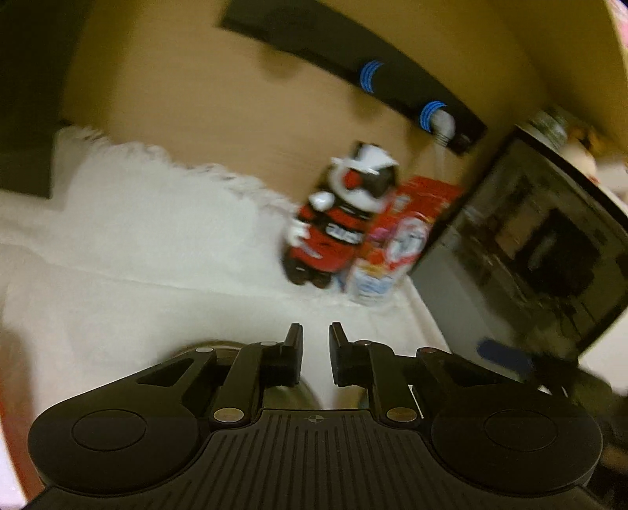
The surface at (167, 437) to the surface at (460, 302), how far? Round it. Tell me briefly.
Around 21 inches, point to point.
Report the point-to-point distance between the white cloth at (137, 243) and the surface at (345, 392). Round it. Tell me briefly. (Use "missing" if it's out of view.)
~13 inches
